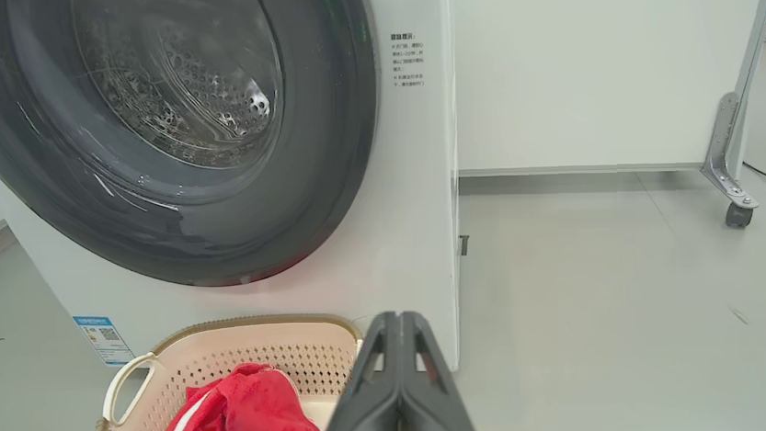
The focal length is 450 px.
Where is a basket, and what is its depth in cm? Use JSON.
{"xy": [310, 343], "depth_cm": 59.4}
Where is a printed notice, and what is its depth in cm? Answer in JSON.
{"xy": [97, 327], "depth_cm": 65.8}
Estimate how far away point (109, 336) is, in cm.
66.6
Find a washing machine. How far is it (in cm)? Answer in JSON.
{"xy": [195, 97], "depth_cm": 47.6}
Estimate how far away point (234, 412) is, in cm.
45.8
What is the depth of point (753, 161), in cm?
112.6
